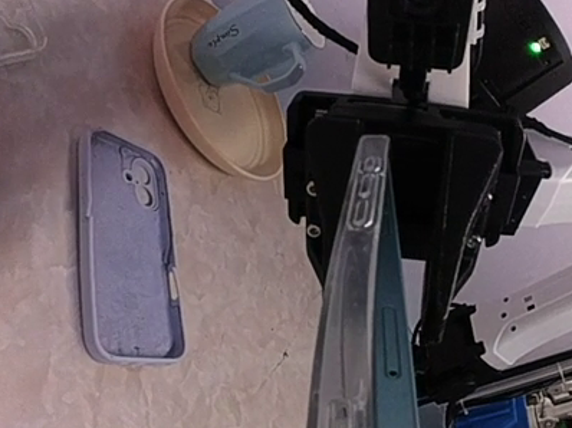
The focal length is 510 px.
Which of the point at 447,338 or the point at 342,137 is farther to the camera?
the point at 447,338

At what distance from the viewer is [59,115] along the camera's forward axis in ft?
0.99

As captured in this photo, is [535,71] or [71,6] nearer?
[535,71]

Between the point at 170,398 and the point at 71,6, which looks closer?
the point at 170,398

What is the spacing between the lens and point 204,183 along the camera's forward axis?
0.43m

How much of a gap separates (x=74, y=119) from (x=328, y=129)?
0.670 ft

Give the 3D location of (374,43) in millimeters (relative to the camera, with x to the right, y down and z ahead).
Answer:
(30, -60, 171)

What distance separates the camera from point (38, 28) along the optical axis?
0.996ft

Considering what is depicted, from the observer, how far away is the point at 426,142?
0.18 metres

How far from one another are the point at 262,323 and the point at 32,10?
306mm

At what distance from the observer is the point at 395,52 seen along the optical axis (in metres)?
0.17

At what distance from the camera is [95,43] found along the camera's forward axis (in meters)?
0.36

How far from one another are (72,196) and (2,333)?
0.10m

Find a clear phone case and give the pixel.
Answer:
(341,369)

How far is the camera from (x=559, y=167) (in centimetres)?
29.1

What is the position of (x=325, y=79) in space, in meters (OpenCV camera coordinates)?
(0.048, -0.171, 0.632)

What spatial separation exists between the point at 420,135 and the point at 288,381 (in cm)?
30.3

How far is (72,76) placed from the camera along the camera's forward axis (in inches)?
12.77

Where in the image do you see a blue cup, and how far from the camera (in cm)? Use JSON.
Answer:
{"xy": [246, 38], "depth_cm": 43.3}
